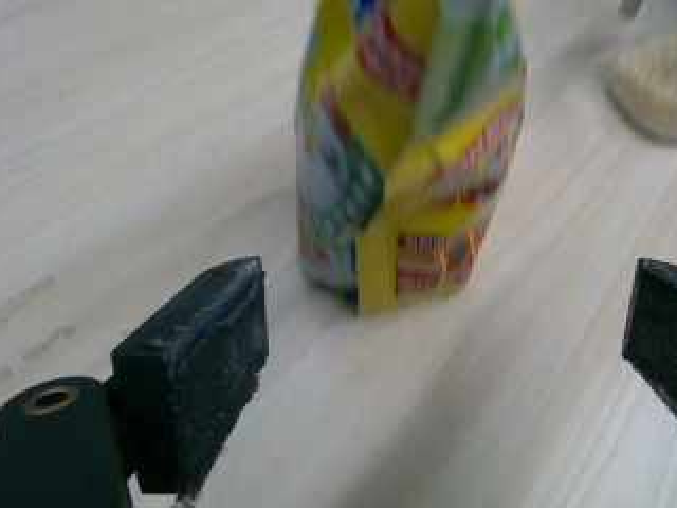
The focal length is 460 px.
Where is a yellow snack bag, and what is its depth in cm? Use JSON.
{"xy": [411, 100], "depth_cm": 10.7}
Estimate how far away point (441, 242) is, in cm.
15.6
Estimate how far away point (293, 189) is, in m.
0.222
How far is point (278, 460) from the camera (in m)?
0.152
